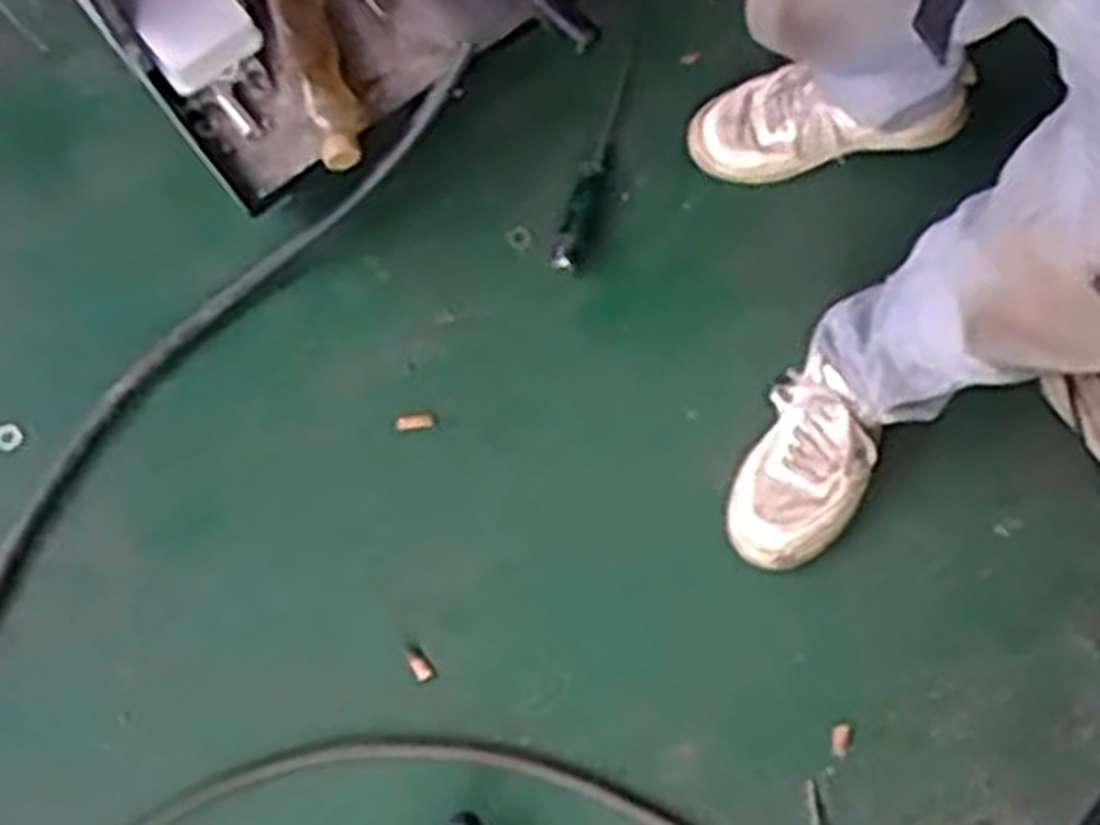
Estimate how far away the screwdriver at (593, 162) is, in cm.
126.1
